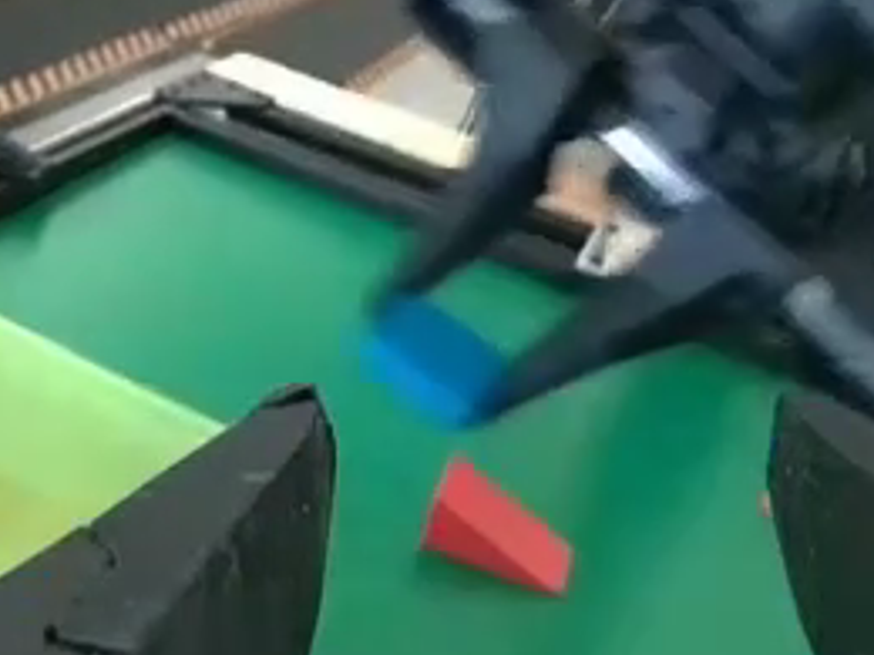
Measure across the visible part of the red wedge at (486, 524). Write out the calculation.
True size: about 6.4 cm
Edges: (433, 498), (569, 566)
Size in pixels = sqrt((569 - 433)^2 + (566 - 498)^2) = 152 px
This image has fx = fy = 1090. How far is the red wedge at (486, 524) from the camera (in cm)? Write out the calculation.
Distance from the camera = focal length * true size / size in pixels = 1090 * 6.4 / 152 = 45.9 cm
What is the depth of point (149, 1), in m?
3.316
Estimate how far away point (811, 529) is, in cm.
9.5
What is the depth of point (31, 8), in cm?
305.7
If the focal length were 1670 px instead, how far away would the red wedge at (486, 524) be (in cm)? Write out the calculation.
Distance from the camera = focal length * true size / size in pixels = 1670 * 6.4 / 152 = 70.3 cm
